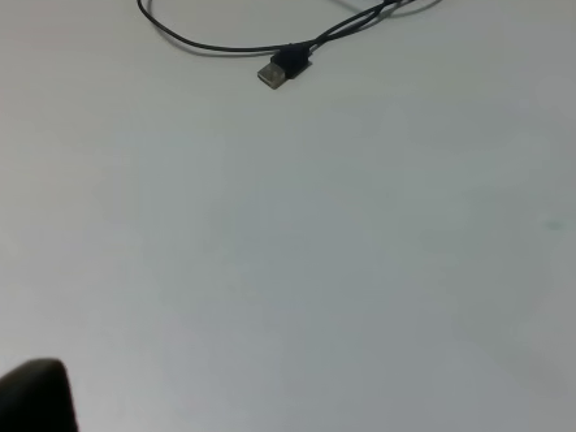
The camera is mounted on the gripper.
What forward advance puts the fingertips level with the USB plug near x=278, y=68? In cm, please.
=> 35.1 centimetres in the pointing direction.
With a tolerance of 3 centimetres, is the gripper pointed at the USB plug near x=278, y=68?
=> Nope.
